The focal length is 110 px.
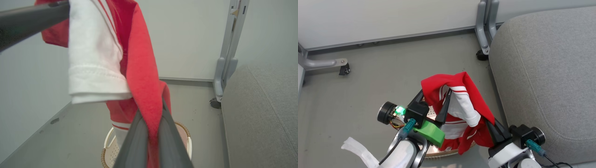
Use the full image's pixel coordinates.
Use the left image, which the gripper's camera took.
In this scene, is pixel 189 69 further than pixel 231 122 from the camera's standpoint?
Yes

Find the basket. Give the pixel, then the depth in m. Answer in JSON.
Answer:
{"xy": [187, 138], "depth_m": 0.400}

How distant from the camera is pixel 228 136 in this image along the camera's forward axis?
398 mm

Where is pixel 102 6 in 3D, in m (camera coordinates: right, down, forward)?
(-0.040, -0.068, 0.098)

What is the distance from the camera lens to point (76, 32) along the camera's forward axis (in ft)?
0.279

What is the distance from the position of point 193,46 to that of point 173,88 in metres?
0.331

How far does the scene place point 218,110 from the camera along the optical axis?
25.40 inches

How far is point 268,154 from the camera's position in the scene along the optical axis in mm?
208

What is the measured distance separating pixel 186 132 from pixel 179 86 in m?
0.497

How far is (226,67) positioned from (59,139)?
1092 mm

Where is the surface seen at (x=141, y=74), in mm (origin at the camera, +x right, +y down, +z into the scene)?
(-6, -7, 89)

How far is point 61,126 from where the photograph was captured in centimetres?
73.4

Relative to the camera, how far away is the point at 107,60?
0.092 metres

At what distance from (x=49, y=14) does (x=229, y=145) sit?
52.8 cm

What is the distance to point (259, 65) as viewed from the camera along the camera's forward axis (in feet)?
1.228

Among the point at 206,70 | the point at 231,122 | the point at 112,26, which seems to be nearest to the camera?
the point at 112,26

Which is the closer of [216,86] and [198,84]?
[216,86]

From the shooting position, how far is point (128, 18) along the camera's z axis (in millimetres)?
120
